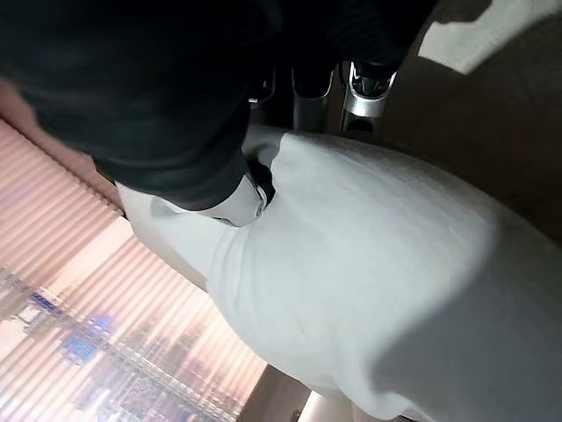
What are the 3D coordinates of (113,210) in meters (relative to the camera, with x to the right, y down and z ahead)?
(-0.729, -0.066, 1.318)

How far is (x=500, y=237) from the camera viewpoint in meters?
0.082

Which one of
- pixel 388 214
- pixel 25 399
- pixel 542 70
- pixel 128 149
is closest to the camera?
pixel 128 149

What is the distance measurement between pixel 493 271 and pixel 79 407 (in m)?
1.343

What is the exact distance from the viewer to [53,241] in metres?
1.125

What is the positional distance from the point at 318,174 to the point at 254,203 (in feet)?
0.083

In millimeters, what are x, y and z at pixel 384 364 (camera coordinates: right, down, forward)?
(34, 41, 81)

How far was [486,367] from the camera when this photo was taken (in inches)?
2.73

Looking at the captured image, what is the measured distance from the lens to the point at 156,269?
1373 mm

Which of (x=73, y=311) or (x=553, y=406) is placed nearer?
(x=553, y=406)

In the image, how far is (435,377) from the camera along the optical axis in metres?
0.076

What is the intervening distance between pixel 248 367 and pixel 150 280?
27.21 inches

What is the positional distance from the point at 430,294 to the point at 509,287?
25 millimetres

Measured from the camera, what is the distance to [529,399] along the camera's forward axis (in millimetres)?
63

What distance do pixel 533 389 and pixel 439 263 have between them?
34 millimetres

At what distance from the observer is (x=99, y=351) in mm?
1109

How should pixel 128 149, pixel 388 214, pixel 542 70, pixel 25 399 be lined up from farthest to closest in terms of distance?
pixel 25 399
pixel 542 70
pixel 388 214
pixel 128 149

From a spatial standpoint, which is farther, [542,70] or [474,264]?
[542,70]

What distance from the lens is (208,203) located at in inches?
3.33

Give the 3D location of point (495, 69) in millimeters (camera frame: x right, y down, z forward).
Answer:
(170, -116, 206)

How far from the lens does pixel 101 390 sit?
3.471ft

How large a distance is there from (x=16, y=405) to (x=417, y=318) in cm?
131.0

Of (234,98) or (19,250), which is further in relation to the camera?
(19,250)
